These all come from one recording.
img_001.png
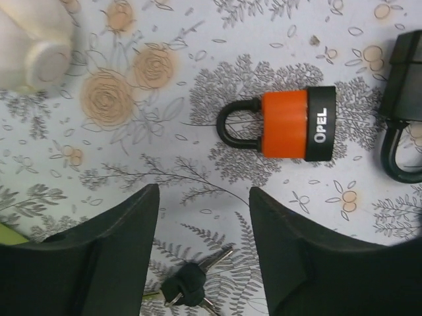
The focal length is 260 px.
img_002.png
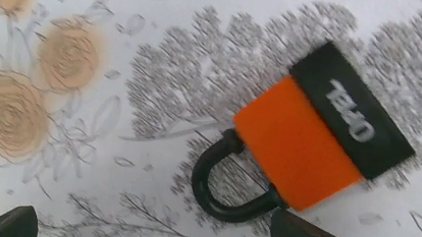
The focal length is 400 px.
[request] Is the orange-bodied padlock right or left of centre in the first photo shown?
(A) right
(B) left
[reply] (A) right
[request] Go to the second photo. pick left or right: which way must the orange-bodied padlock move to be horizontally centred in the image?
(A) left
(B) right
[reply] (A) left
